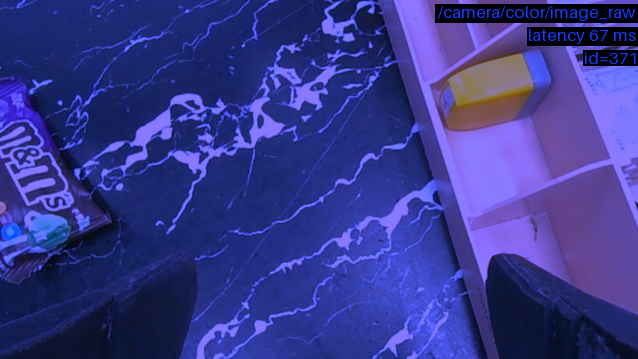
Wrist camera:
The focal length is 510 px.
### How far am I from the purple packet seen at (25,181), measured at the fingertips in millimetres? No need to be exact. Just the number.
229

